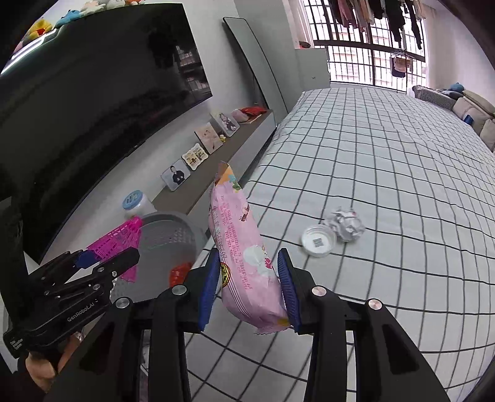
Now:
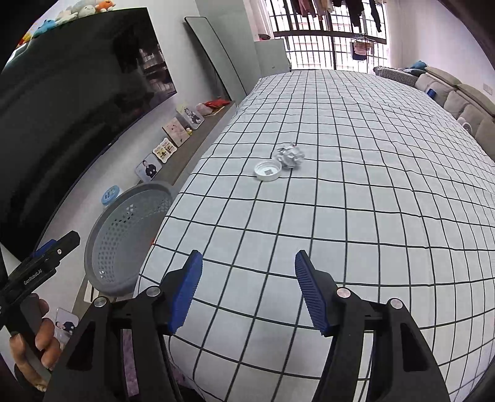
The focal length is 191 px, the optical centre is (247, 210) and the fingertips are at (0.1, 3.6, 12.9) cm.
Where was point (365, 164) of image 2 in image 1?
[425, 242]
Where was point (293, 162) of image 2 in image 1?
[350, 236]
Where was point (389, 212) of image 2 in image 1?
[436, 311]
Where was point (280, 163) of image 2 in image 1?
[334, 234]
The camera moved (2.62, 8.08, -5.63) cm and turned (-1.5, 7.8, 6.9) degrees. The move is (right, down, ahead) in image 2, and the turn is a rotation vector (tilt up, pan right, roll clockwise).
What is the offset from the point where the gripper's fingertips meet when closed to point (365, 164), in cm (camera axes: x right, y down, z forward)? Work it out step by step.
Same point in image 1: (425, 242)
Lens distortion: too large to triangulate
Estimated depth ≈ 24.9 cm
Right of the camera ≈ 18.3 cm
Down from the camera ≈ -7.1 cm
Offset = (right, down, depth) - fingertips = (18.3, -7.1, 24.9) - (0.1, 3.6, 12.9) = (18.2, -10.7, 12.0) cm
Between the fingers? no
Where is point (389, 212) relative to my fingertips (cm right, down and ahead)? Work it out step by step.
Same point in image 1: (436, 311)
Lens distortion: too large to triangulate
Estimated depth ≈ 18.9 cm
Right of the camera ≈ 17.6 cm
Down from the camera ≈ 0.2 cm
Offset = (right, down, depth) - fingertips = (17.6, 0.2, 18.9) - (0.1, 3.6, 12.9) = (17.5, -3.4, 6.0) cm
Between the fingers? no
